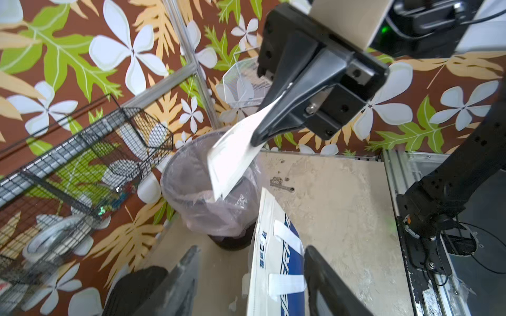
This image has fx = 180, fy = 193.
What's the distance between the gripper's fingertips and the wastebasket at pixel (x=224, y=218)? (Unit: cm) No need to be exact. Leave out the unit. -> 29
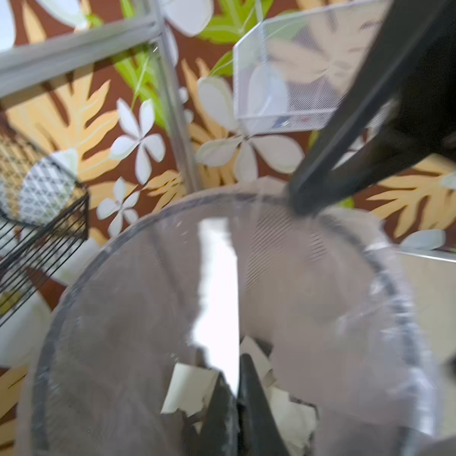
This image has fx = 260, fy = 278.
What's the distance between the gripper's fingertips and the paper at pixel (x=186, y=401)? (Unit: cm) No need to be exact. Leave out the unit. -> 25
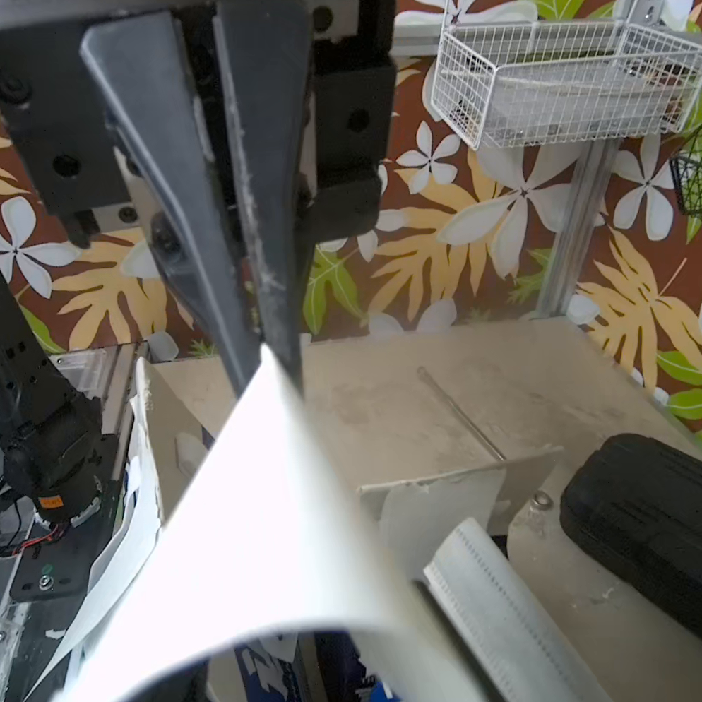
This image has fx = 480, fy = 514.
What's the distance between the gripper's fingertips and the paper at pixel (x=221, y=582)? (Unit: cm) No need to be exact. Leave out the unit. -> 5
